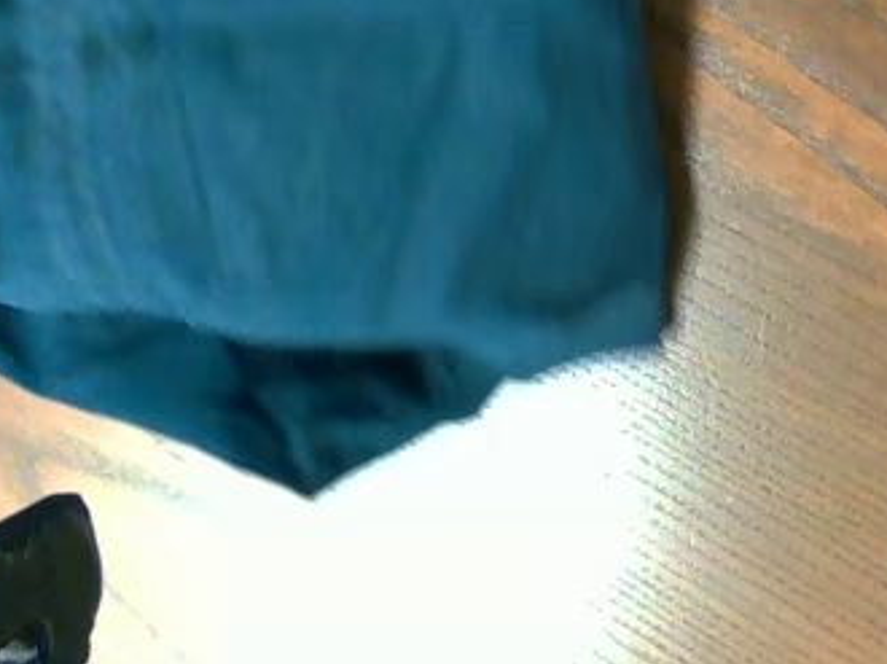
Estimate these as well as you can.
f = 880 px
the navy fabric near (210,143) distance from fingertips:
0.165 m
